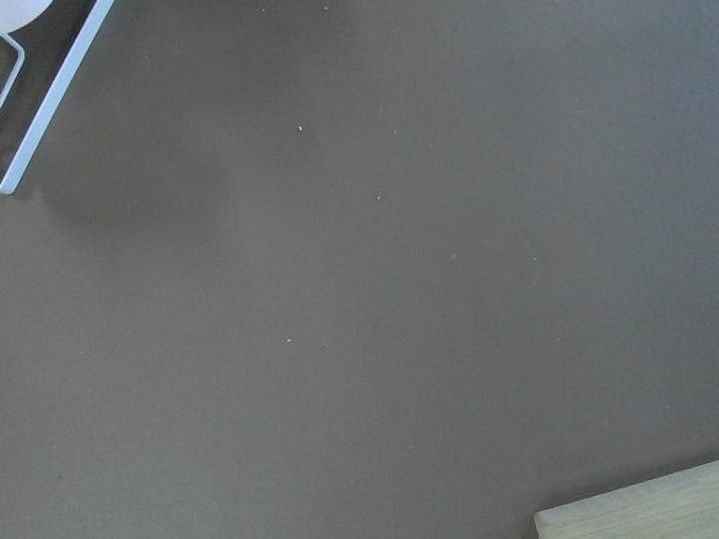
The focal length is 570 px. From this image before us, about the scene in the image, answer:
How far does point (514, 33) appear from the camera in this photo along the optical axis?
14.29 inches

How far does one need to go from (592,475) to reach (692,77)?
0.262 meters

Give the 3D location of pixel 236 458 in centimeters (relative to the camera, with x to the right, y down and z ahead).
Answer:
(-7.8, 12.0, 36.2)

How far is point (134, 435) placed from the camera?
36.1 cm

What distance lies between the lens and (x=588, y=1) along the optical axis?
0.364 metres

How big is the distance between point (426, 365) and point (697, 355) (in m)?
0.174

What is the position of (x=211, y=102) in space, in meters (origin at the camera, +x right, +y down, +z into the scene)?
(-0.094, -0.106, 0.360)

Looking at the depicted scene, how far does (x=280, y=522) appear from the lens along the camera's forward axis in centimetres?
36.3

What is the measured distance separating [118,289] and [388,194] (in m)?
0.181

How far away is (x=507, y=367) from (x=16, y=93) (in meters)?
0.354

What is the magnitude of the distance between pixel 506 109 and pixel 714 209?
0.484 feet

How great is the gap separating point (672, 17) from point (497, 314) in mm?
220

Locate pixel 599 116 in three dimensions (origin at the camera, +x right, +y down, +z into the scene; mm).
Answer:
(152, -97, 364)

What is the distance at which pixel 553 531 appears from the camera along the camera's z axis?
0.351 meters

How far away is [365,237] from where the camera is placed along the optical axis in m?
0.363

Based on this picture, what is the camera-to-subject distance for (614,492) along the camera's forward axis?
363mm

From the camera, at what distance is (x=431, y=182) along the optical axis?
36.3cm

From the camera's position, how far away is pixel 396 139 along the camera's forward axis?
0.362 meters
